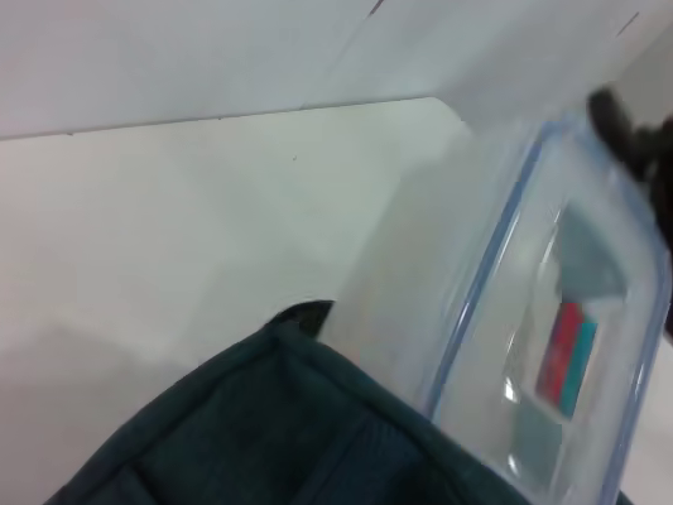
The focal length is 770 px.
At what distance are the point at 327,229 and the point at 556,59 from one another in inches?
24.12

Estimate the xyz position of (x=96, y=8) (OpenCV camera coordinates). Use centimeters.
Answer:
(-12.0, -12.2, 38.9)

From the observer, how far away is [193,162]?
521 millimetres

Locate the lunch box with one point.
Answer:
(524, 342)

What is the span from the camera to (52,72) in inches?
16.07

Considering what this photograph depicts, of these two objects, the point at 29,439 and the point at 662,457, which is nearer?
the point at 29,439

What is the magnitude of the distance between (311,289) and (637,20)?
2.875ft

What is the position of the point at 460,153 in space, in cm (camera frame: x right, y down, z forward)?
(12.9, -10.3, 79.6)

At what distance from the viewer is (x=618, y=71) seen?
1.380 metres

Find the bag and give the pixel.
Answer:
[270,457]

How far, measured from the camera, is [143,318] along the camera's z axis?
0.412m

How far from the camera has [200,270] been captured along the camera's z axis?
0.461 meters

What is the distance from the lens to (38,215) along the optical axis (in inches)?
16.31

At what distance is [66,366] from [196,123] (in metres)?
0.234

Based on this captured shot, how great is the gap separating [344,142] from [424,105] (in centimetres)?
18.6

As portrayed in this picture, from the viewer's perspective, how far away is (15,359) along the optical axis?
355 mm

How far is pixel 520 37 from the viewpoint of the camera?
865mm

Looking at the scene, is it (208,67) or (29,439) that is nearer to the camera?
(29,439)

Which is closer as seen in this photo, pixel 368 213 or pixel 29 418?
pixel 29 418
